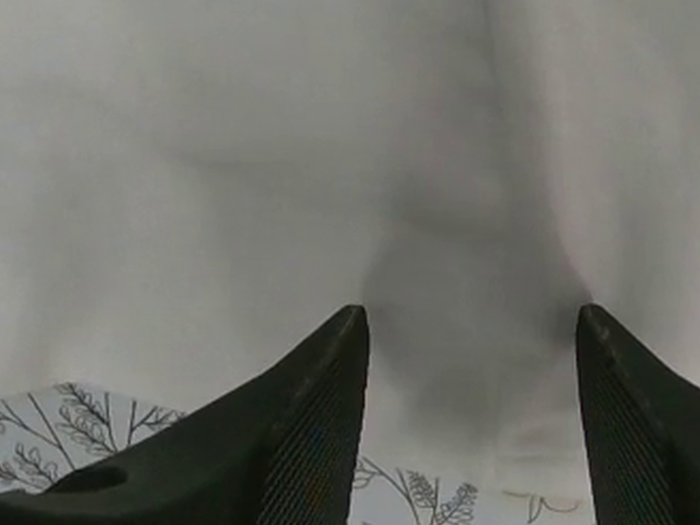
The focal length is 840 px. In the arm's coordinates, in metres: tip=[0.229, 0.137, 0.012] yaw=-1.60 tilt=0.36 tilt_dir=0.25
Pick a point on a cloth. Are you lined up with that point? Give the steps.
Cloth: at (229, 13)
Going straight down, the gripper lands at: (473, 307)
Offset right in the image ~ -0.038 m
Offset up in the image ~ 0.053 m
Image right, in the arm's axes = (cos(yaw), sin(yaw)) = (cos(-1.60), sin(-1.60)) = (-0.029, -1.000)
Image up, in the arm's axes = (-sin(yaw), cos(yaw)) = (1.000, -0.029)
Move = offset right * image right + offset up * image up = -0.038 * (-0.029, -1.000) + 0.053 * (1.000, -0.029) = (0.054, 0.036) m
Goal = tip + move = (0.229, 0.137) + (0.054, 0.036) = (0.283, 0.173) m
Distance to move = sqrt(0.054**2 + 0.036**2) = 0.065 m
Lined up (within 0.02 m)? 0.065 >= 0.02, so no
